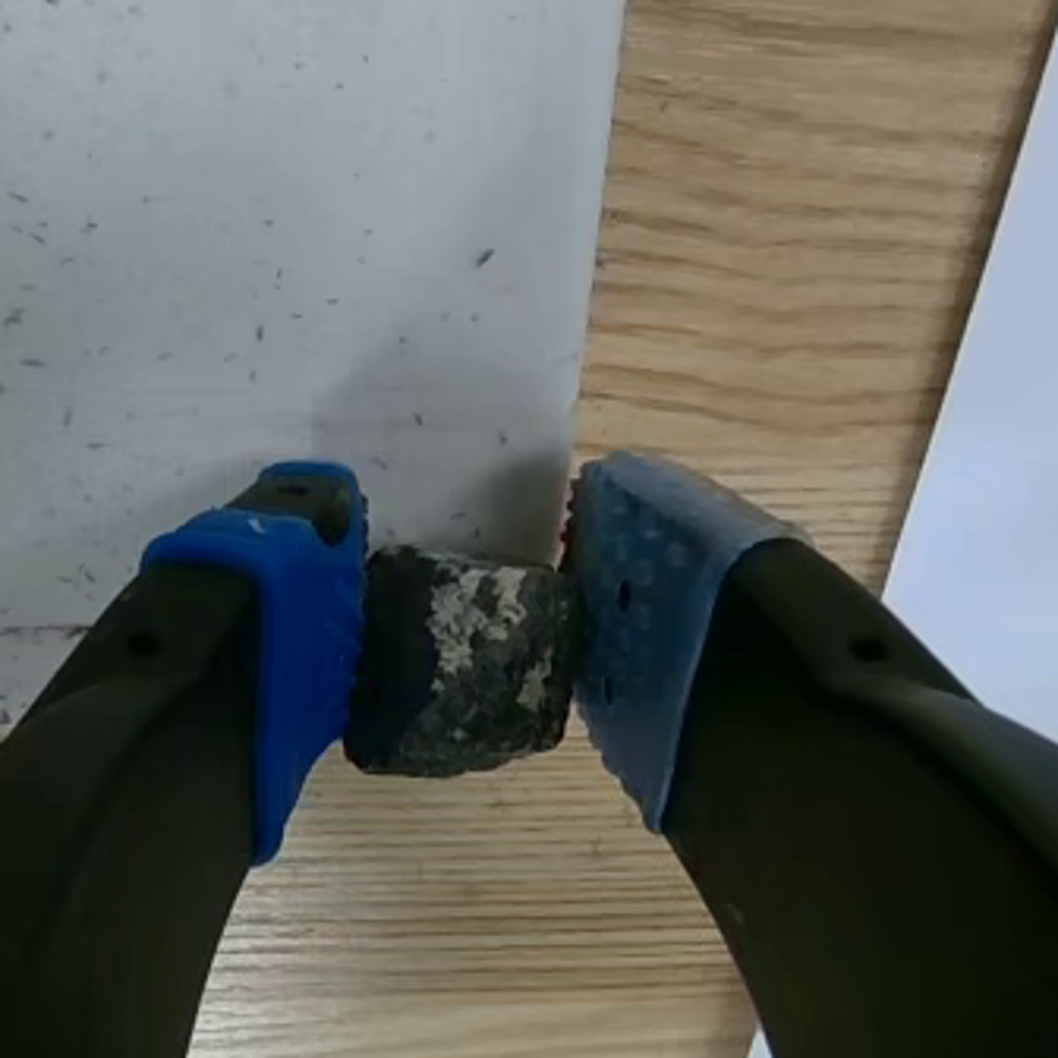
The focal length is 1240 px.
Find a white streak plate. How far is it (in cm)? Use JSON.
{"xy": [225, 155], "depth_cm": 9.7}
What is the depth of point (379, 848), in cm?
15.2
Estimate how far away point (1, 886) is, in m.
0.08
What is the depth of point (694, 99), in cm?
11.0
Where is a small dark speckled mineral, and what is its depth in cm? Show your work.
Location: (455, 659)
Edges: (365, 656), (570, 684)
Apparent span = sqrt((570 - 365)^2 + (684 - 656)^2) = 207 px
True span: about 2.2 cm
Depth = focal length * true span / apparent span = 1240 * 2.2 / 207 = 13.2 cm
